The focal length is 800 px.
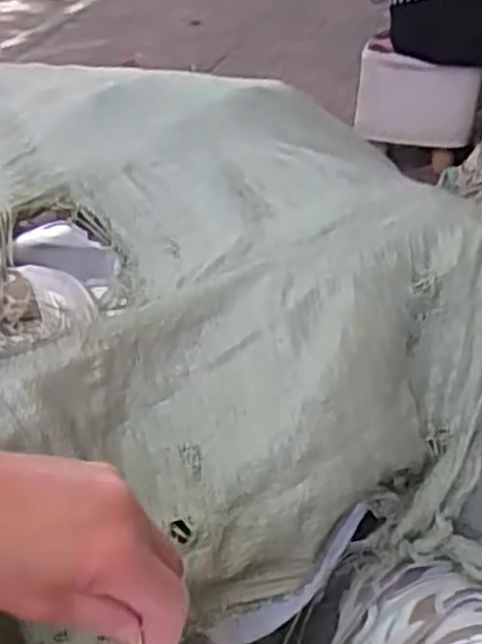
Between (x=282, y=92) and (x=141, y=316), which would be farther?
(x=282, y=92)

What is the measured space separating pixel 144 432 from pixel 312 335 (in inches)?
6.15

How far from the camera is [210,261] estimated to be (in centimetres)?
69.3

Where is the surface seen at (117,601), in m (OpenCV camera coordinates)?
(-0.046, 0.103, 0.283)

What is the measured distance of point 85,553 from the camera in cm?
26.5

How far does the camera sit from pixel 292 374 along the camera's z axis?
622mm

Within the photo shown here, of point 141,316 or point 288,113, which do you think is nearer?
point 141,316

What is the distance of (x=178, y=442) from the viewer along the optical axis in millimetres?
628

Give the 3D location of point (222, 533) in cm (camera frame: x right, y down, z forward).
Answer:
(-1.4, 16.1, 59.6)

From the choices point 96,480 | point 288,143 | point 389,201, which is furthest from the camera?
point 288,143

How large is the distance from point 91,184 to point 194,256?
140mm

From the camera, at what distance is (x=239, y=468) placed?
59.8cm

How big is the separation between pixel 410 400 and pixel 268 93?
39.9cm

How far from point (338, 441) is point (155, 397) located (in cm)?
15.4

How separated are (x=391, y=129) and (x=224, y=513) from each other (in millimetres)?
1559

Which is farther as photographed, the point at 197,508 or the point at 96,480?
the point at 197,508

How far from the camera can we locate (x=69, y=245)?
750mm

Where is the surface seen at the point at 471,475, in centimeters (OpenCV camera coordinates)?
(19.2, 13.1, 68.4)

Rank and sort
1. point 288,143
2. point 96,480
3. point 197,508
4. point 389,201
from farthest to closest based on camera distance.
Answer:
point 288,143 → point 389,201 → point 197,508 → point 96,480

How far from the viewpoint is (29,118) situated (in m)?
0.872

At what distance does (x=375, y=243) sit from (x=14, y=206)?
0.331 meters

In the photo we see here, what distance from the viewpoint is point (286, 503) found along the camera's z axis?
1.961 ft

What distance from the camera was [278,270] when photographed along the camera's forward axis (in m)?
0.689
